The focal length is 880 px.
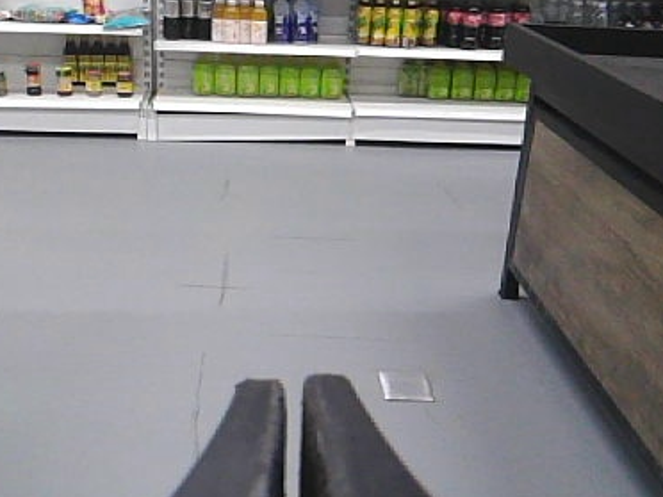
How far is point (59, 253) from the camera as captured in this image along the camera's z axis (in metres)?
2.632

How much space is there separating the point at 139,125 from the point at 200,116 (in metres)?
0.272

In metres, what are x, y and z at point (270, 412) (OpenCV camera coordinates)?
(-0.007, 0.020, 0.106)

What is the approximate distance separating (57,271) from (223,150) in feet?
4.614

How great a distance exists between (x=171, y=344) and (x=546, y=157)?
1022mm

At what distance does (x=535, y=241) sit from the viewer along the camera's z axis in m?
2.275

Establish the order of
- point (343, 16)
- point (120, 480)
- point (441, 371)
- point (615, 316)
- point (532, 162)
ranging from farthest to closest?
point (343, 16) → point (532, 162) → point (441, 371) → point (615, 316) → point (120, 480)

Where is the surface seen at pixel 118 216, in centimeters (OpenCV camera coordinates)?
(-72.7, -11.0, 296.9)

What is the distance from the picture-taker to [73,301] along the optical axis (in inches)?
92.31

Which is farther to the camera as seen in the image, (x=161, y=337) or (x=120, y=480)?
(x=161, y=337)

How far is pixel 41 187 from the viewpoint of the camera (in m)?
3.198

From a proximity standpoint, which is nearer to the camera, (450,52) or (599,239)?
(599,239)

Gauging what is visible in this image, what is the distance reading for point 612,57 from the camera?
2.215 metres

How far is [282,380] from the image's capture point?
6.672ft

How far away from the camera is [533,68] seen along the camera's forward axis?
6.735 feet

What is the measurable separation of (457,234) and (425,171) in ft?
2.344

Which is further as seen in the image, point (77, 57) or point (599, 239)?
point (77, 57)

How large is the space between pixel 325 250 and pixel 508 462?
114.1cm

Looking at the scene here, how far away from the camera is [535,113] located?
2.265 m

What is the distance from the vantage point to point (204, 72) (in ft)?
13.044

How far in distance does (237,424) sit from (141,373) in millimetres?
1980

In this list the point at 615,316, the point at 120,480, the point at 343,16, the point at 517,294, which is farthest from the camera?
the point at 343,16

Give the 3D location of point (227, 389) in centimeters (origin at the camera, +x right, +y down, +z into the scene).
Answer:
(-23.5, 31.6, 197.8)
